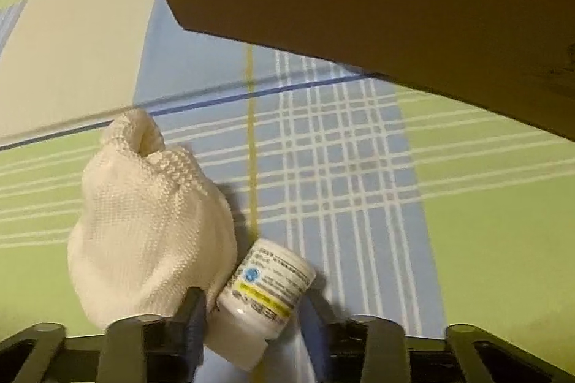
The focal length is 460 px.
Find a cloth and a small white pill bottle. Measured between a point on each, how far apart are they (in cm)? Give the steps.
Cloth: at (154, 231), depth ≈ 16.3 cm
Small white pill bottle: at (257, 303), depth ≈ 16.1 cm
Gap in the image plane ≈ 4.5 cm
Depth gap = 16.3 − 16.1 = 0.2 cm
Straight-line distance = √(gap in the image plane² + depth gap²) = √(4.5² + 0.2²) = 4.5 cm
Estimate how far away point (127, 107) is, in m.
0.260
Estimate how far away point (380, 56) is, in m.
0.210
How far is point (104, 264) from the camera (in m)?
0.178
